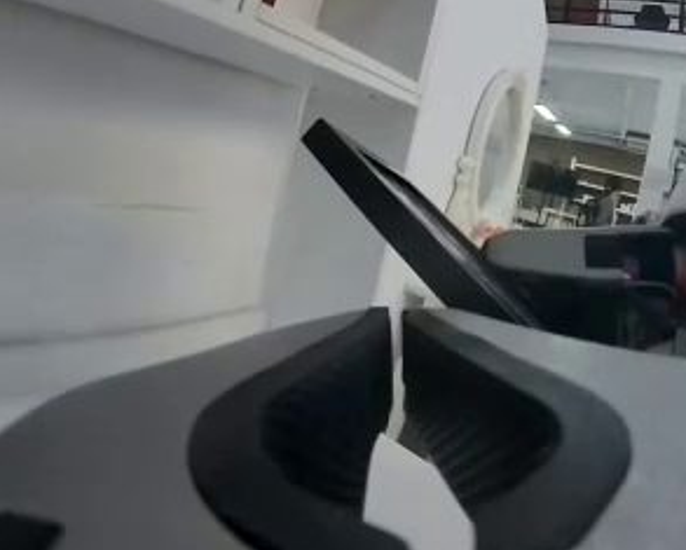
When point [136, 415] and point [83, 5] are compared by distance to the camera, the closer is point [136, 415].
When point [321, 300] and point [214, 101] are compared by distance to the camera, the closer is point [214, 101].
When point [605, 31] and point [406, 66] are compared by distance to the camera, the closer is point [406, 66].
